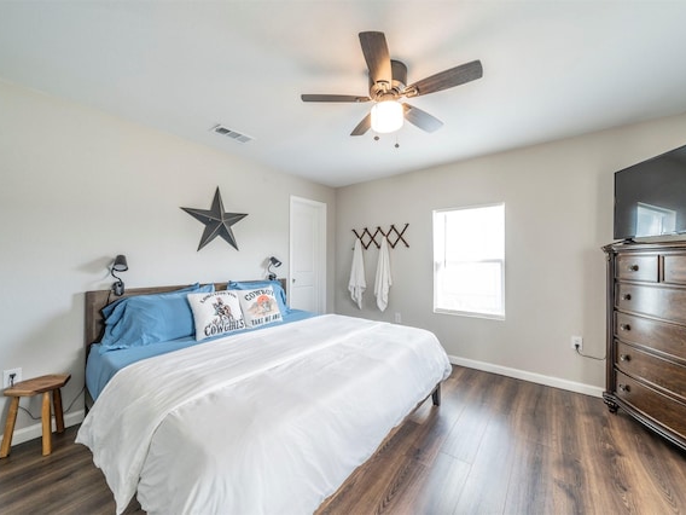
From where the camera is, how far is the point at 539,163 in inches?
111

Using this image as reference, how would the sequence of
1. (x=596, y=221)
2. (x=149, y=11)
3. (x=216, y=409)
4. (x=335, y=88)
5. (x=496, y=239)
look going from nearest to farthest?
(x=216, y=409) → (x=149, y=11) → (x=335, y=88) → (x=596, y=221) → (x=496, y=239)

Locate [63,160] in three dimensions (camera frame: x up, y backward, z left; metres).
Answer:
(0.74, -2.20, 2.12)

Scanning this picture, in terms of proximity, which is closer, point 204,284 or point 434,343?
point 434,343

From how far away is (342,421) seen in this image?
1.29 metres

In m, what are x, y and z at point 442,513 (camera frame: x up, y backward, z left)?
(-1.27, -1.38, -0.50)

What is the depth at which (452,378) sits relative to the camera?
9.67 ft

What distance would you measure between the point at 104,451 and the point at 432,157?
3572 millimetres

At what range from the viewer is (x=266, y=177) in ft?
11.9

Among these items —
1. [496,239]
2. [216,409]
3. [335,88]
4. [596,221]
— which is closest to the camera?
[216,409]

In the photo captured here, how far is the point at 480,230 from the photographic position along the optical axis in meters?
3.30

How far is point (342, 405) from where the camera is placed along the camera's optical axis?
4.36 ft

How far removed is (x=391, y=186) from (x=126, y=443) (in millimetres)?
3657

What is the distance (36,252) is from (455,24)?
3090mm

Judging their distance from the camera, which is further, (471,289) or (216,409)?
(471,289)

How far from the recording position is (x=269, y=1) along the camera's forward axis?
1344 mm

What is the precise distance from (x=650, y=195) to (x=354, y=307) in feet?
11.2

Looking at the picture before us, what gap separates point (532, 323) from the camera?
2.87 meters

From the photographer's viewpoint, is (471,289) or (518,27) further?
(471,289)

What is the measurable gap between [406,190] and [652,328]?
2720mm

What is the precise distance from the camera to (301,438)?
1.13 m

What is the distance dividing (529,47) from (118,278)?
3378 mm

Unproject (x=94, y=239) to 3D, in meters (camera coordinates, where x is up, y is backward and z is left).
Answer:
(0.14, -2.33, 2.00)
